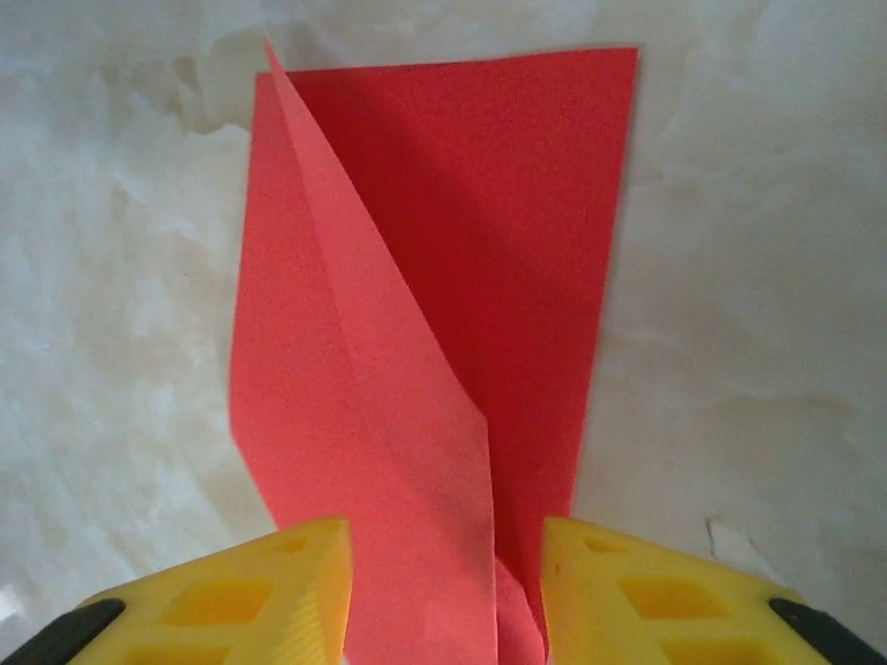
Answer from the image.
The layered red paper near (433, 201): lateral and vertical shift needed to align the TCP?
0.1 inches to the left; 1.9 inches up

